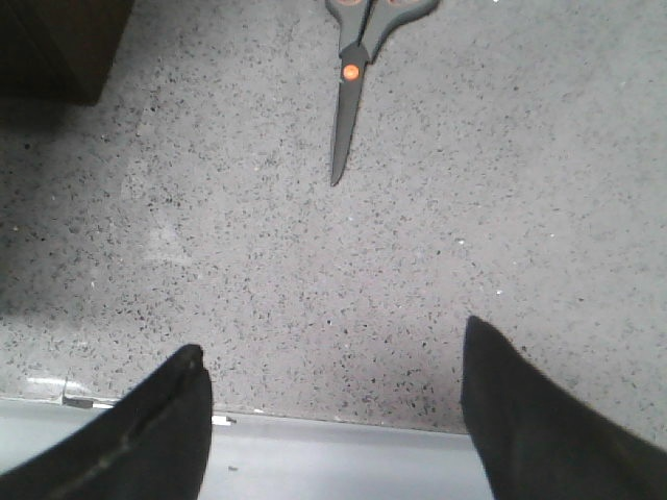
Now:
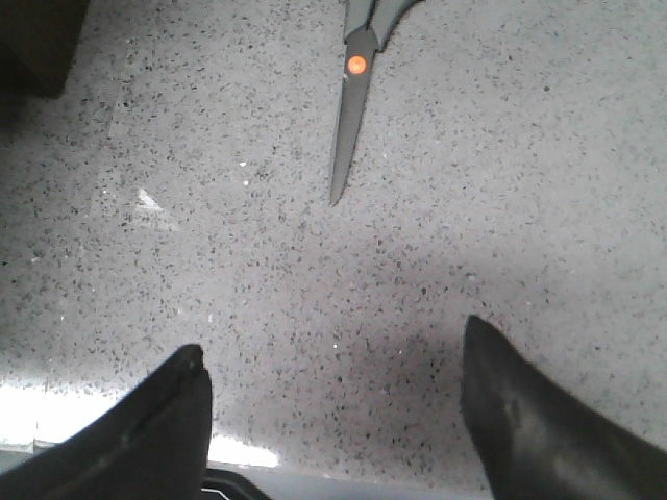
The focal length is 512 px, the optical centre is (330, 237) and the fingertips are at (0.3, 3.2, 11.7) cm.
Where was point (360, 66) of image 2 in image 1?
[354, 73]
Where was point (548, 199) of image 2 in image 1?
[524, 176]
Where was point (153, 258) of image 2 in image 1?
[176, 232]
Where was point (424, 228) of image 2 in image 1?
[416, 202]
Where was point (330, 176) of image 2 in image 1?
[331, 162]
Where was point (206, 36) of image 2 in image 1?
[222, 55]
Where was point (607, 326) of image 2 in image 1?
[587, 281]
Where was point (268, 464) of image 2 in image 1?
[282, 407]
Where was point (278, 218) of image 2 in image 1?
[286, 197]
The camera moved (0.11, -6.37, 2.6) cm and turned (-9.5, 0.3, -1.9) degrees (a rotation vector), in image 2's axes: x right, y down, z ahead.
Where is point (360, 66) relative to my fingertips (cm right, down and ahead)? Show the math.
In image 1: (354, 73)
Lens distortion: small
Without the rotation = (354, 73) rotated by (9.5, -0.3, 1.9) degrees = (360, -26)
Parallax in y = -26 - 66 = -92 px
Pixels from centre = -26 - 237 = -263 px
Depth = (focal length * move down - pixels from centre * move ahead) / parallax = (512 * (-6.37) - (-263) * 2.6) / (-92) = (-3261.44 - (-683.8)) / (-92) = -2577.64 / (-92) = 28.0 cm
Right of the camera = (x - centre x) * depth / focal length = (360 - 330) * 28.0 / 512 = 1.6 cm
Down from the camera = (y - centre y) * depth / focal length = (66 - 237) * 28.0 / 512 = -9.4 cm
Offset = (right, down, depth) - fingertips = (1.6, -9.4, 28.0) - (0.3, 3.2, 11.7) = (1.3, -12.6, 16.3) cm
Would the fingertips close on that exact spot? no
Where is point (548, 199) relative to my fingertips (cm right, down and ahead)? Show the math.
In image 1: (524, 176)
Lens distortion: small
Without the rotation = (524, 176) rotated by (9.5, -0.3, 1.9) degrees = (531, 94)
Parallax in y = 94 - 199 = -105 px
Pixels from centre = 94 - 237 = -143 px
Depth = (focal length * move down - pixels from centre * move ahead) / parallax = (512 * (-6.37) - (-143) * 2.6) / (-105) = (-3261.44 - (-371.8)) / (-105) = -2889.64 / (-105) = 27.5 cm
Right of the camera = (x - centre x) * depth / focal length = (548 - 330) * 27.5 / 512 = 11.7 cm
Down from the camera = (y - centre y) * depth / focal length = (199 - 237) * 27.5 / 512 = -2.0 cm
Offset = (right, down, depth) - fingertips = (11.7, -2.0, 27.5) - (0.3, 3.2, 11.7) = (11.4, -5.2, 15.8) cm
Would the fingertips close on that exact spot? no
